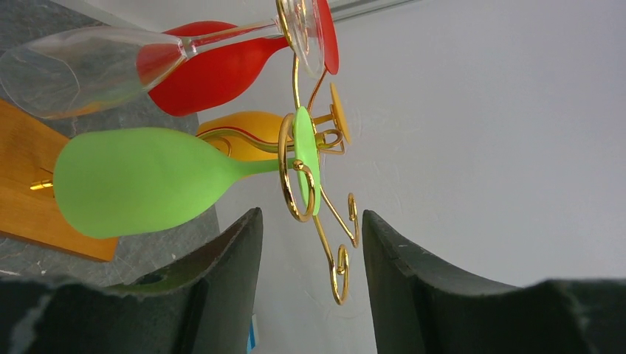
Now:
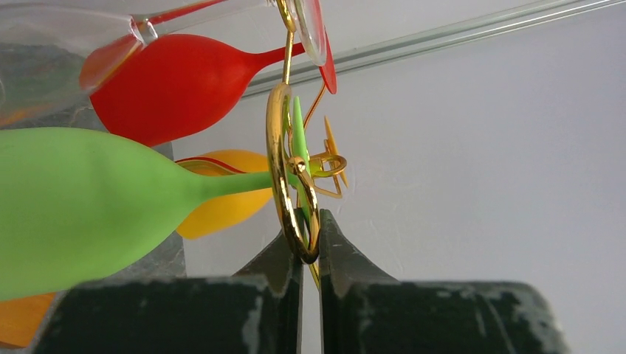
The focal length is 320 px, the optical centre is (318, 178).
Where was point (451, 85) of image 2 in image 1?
[456, 30]
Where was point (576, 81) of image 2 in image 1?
[581, 25]
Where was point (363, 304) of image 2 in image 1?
on the gripper
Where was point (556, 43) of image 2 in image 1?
out of view
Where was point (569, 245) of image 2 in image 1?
[548, 184]
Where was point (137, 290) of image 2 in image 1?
on the gripper
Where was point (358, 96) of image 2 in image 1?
[365, 42]
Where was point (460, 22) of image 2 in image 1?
out of view
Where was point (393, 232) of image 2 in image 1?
[393, 172]
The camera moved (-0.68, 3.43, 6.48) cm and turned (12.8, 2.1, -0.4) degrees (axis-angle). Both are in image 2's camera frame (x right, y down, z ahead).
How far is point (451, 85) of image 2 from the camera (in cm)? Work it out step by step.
Match in image 1: (456, 30)
Lens distortion: small
Corrected for the turn = (456, 30) rotated by (-12.8, -2.1, 0.4) degrees = (434, 112)
Parallax in y = 112 - 85 = 27 px
Pixels from centre = 112 - 178 = -66 px
Depth = (focal length * move down - pixels from centre * move ahead) / parallax = (320 * 3.43 - (-66) * 6.48) / 27 = (1097.6 - (-427.68)) / 27 = 1525.28 / 27 = 56.5 cm
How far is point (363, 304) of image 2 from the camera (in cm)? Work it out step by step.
Match in image 1: it moves with the camera, so can't triangulate
Estimated depth ≈ 3.2 cm
